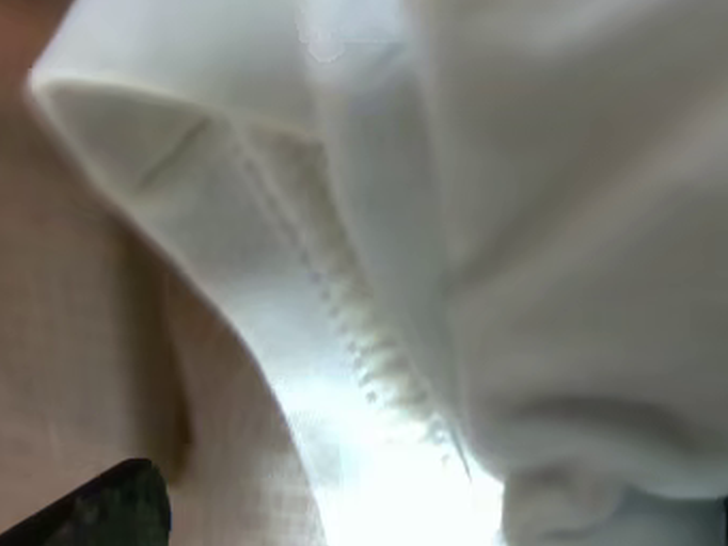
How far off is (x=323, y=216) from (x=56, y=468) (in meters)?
0.056

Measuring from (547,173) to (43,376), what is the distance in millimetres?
75

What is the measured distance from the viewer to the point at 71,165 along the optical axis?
94 mm

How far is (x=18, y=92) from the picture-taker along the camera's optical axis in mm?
92

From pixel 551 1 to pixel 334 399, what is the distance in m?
0.059

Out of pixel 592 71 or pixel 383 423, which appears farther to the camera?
pixel 383 423

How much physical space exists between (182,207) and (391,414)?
0.039 m

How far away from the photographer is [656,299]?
8.0 cm

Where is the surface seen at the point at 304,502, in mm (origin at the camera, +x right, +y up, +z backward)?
(-8, -34, -105)

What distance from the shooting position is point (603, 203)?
80 millimetres

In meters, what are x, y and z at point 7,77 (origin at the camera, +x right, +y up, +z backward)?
(-0.044, 0.025, -0.092)

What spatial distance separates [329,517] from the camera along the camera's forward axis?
105mm

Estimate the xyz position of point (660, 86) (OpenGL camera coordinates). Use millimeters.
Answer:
(34, 22, -76)

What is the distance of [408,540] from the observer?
0.104 meters

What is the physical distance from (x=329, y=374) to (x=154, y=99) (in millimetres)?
42

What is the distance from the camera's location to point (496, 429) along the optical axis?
3.47 inches

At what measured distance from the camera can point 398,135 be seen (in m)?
0.085

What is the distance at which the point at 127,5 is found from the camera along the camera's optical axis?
0.086 meters
